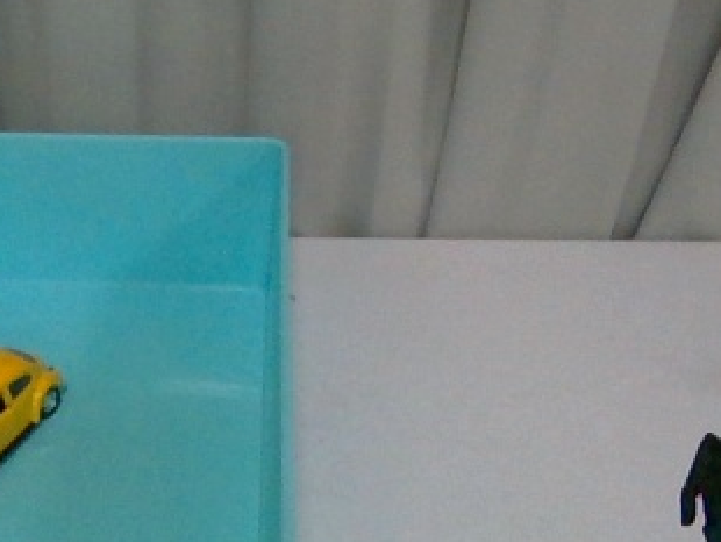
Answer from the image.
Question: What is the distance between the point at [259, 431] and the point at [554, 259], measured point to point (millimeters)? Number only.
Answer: 273

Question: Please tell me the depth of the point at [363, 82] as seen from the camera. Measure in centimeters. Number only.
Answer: 52.7

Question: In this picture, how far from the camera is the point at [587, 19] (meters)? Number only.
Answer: 0.514

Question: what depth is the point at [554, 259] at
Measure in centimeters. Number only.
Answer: 65.0

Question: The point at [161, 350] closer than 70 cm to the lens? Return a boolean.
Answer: True

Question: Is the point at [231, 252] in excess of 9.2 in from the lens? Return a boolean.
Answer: True

